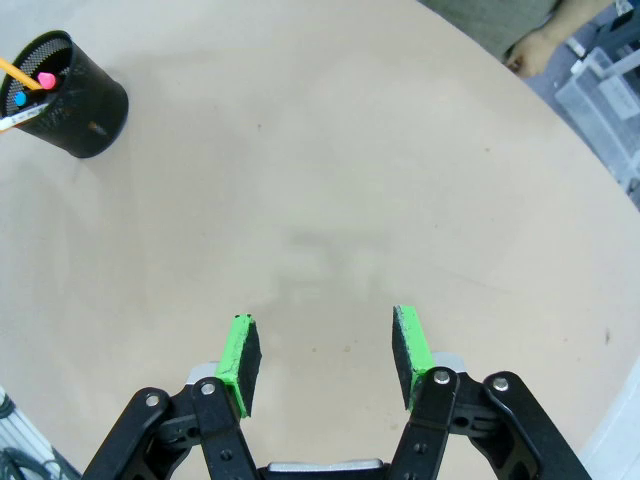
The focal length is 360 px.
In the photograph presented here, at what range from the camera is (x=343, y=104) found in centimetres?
28.6

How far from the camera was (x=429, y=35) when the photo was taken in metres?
0.292

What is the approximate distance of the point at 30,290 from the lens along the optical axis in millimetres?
272

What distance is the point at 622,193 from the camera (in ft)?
0.959

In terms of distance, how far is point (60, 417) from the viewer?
26.9 cm

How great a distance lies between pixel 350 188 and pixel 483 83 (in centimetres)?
16.7

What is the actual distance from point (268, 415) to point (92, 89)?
11.65 inches

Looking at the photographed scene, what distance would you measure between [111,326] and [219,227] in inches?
5.21

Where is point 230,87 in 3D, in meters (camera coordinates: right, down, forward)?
(-0.078, -0.137, 0.285)

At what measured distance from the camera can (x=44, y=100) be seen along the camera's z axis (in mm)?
198

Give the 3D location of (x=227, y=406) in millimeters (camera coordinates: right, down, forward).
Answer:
(-27, 46, 95)

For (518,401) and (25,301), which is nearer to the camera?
(518,401)

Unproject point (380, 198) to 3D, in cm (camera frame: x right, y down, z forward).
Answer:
(4.8, -3.9, 28.4)

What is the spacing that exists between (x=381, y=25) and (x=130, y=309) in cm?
33.9

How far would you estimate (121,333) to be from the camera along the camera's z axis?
0.275 metres

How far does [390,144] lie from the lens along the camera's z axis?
286 millimetres

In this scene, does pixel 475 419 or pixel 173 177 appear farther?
pixel 173 177

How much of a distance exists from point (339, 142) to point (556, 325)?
0.260 meters

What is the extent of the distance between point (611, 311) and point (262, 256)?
35.5cm

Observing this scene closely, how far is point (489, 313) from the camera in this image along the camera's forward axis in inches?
11.19
